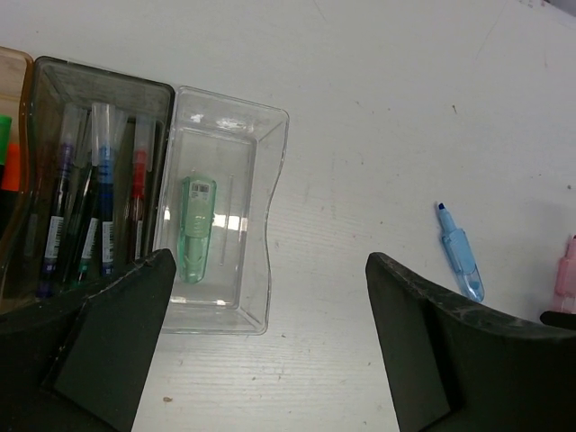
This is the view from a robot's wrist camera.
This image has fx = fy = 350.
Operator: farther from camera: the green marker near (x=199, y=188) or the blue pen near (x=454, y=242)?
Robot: The blue pen
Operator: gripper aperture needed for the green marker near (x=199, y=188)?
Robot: 24 millimetres
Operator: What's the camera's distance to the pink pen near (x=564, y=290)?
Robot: 429 millimetres
